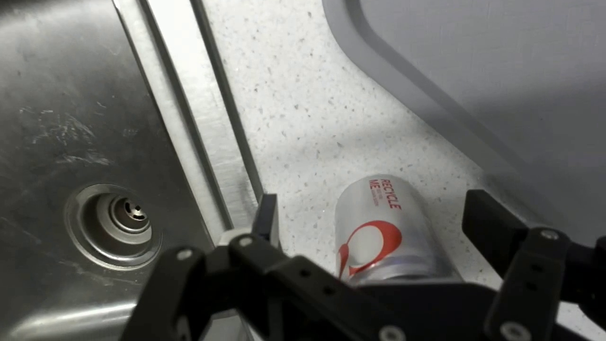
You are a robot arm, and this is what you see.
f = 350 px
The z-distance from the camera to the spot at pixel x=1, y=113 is 0.368m.
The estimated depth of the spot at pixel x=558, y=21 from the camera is 0.191m.
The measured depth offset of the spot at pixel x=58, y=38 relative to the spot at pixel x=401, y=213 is 0.162m.
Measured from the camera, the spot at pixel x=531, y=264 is 0.091m away.
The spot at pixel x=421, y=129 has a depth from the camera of 0.219m.
